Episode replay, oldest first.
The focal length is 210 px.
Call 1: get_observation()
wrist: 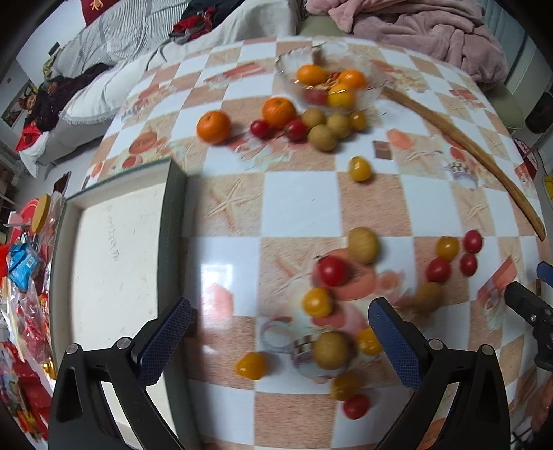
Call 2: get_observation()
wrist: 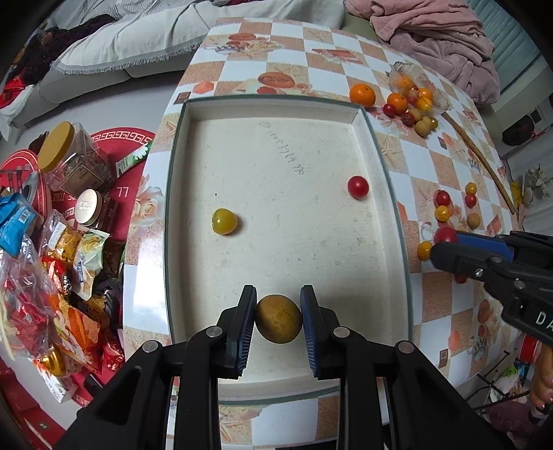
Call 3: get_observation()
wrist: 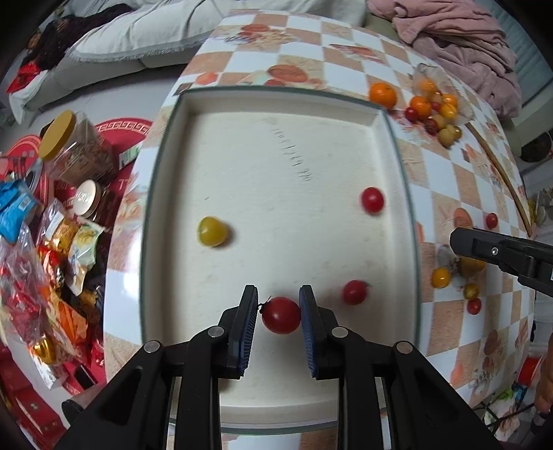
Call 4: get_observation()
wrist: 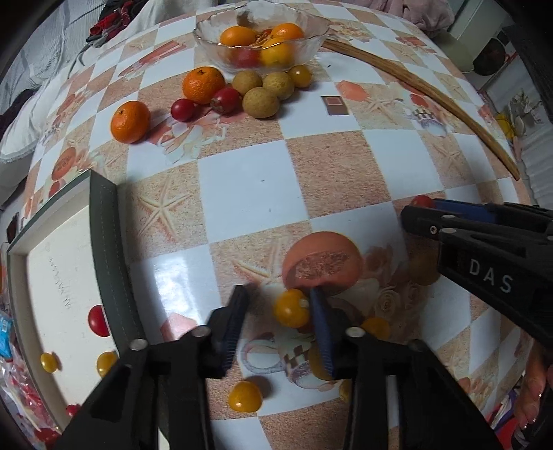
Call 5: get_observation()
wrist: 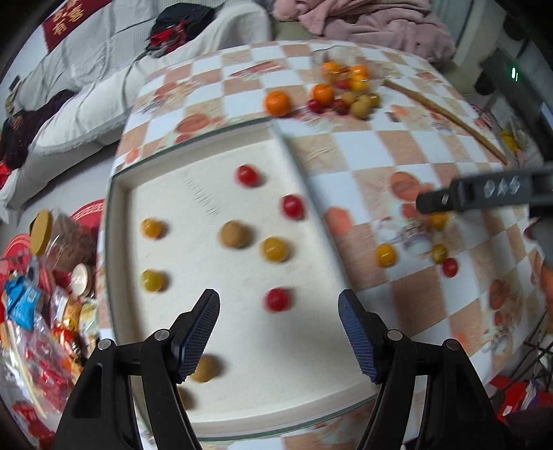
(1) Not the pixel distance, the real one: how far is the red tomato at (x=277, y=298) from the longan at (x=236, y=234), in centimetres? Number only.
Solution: 6.3
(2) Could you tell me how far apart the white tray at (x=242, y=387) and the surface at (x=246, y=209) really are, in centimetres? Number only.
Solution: 16.8
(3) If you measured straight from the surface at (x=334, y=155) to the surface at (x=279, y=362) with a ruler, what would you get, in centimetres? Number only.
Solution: 22.4
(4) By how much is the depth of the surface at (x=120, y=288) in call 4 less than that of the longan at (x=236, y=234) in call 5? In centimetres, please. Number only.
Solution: 6.5
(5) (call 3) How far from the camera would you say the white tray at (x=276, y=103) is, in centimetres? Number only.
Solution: 18.4
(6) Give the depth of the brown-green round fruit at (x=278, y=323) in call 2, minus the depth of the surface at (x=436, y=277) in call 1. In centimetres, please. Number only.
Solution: -3.5
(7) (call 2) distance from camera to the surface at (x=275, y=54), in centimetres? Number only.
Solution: 26.2
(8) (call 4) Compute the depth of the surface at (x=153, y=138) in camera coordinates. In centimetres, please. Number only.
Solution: 14.5
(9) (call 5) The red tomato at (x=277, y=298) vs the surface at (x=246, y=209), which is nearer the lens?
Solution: red tomato at (x=277, y=298)
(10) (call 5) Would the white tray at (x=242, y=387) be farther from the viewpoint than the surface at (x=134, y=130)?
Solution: no
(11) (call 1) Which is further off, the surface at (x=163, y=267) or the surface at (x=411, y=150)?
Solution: surface at (x=411, y=150)
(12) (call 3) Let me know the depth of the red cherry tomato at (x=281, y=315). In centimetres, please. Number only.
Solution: 10.9
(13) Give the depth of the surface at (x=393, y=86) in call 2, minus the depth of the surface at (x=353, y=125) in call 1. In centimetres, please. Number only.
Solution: 7.4
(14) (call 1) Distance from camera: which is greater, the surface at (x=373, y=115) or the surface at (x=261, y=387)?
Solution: surface at (x=373, y=115)
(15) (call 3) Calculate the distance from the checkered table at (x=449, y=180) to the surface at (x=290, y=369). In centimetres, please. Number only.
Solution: 28.9
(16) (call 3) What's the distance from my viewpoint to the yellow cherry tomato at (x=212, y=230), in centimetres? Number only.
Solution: 14.6
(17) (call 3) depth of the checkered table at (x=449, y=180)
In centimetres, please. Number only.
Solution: 20.9
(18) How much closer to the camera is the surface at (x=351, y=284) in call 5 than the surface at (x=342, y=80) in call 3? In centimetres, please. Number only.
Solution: 3.9
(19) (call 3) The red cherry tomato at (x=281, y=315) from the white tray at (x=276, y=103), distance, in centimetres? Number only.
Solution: 19.0
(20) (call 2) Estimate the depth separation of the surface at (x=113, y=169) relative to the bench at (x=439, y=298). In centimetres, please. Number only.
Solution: 16.4
